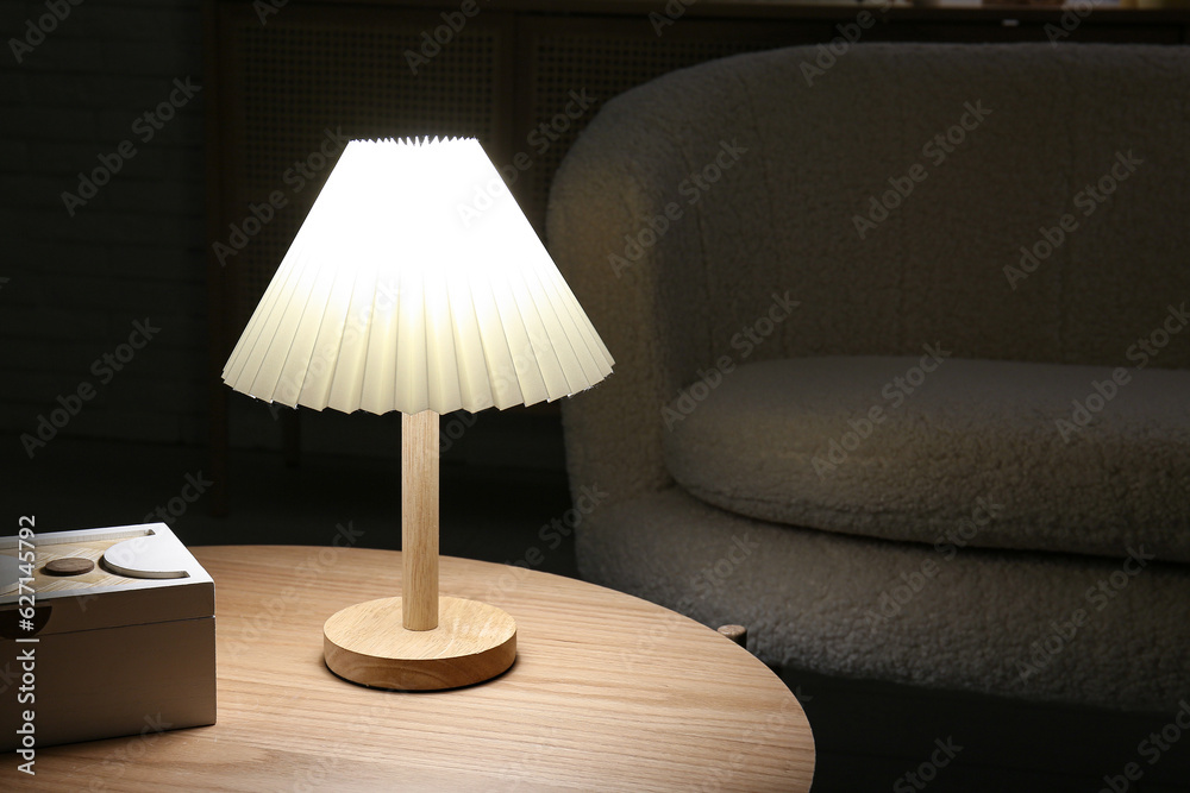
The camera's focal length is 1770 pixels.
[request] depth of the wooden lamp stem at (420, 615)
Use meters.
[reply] 1.13 meters
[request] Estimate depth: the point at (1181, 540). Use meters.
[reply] 1.49 meters
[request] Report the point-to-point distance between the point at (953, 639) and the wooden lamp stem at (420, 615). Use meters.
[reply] 0.59 meters
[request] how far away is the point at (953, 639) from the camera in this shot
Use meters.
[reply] 1.53 meters
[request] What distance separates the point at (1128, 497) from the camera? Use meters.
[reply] 1.50 meters
